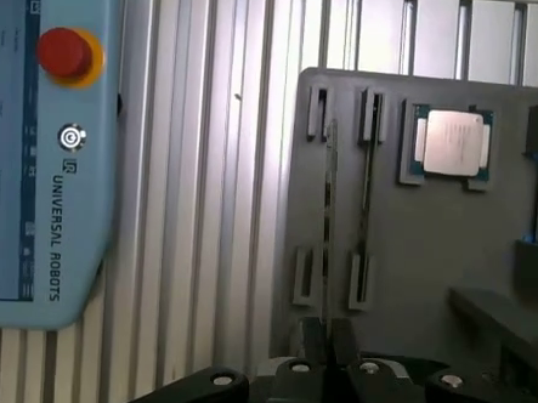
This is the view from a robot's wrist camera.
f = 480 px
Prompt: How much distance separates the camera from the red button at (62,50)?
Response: 27.9 centimeters

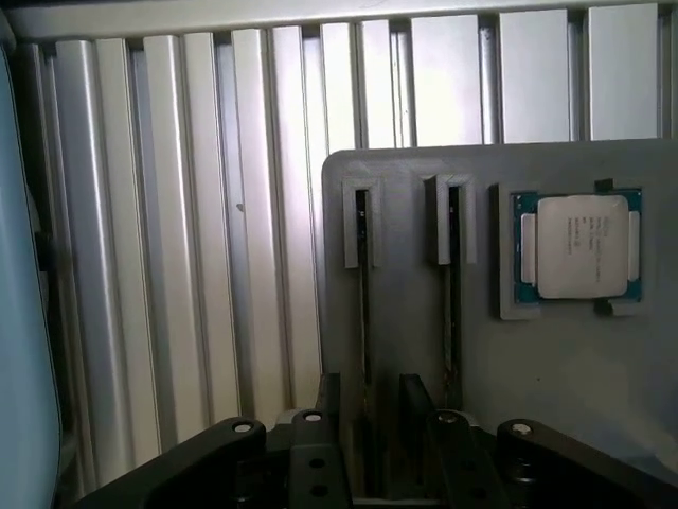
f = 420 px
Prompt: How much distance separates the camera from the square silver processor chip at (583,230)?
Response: 16.9 centimeters

